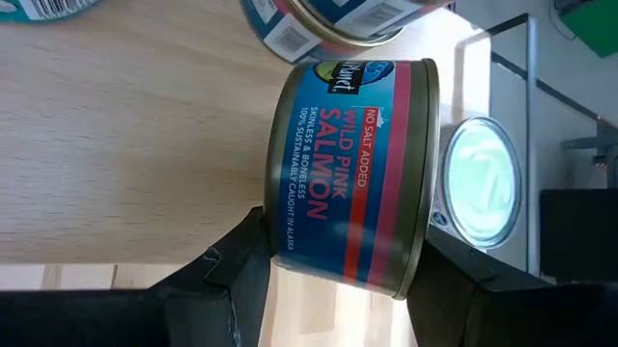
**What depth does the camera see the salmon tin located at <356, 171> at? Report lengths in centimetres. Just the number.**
8.2

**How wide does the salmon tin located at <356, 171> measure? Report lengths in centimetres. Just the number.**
4.4

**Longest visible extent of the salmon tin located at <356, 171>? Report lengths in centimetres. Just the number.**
6.8

